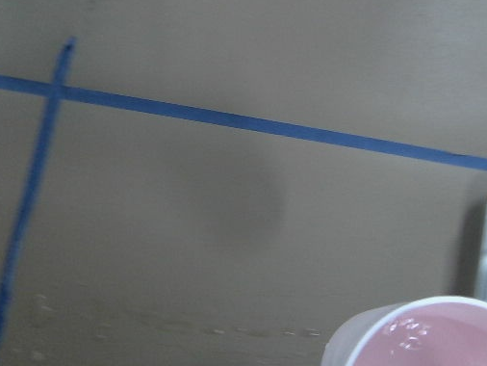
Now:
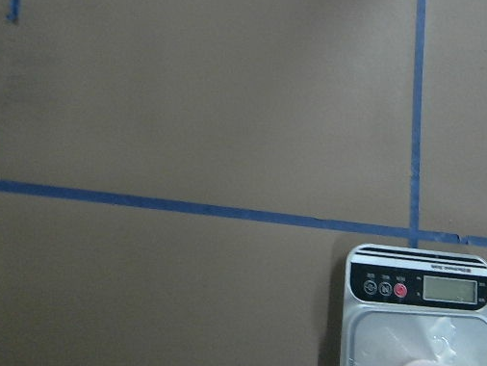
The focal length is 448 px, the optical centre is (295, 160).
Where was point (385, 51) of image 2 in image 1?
out of view
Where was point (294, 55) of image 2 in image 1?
out of view
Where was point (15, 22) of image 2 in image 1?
out of view
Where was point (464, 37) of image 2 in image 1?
out of view
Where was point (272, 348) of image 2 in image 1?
[267, 260]
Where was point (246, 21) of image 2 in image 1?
out of view
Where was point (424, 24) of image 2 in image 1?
out of view
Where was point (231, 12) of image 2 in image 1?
out of view
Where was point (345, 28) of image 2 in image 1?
out of view
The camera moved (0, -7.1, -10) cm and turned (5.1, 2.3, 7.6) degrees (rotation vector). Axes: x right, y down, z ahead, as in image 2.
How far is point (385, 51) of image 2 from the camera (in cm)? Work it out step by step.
In image 1: out of view, so can't triangulate
Estimated depth: about 49.2 cm
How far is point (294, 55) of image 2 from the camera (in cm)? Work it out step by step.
In image 1: out of view, so can't triangulate
Estimated depth: about 47.5 cm
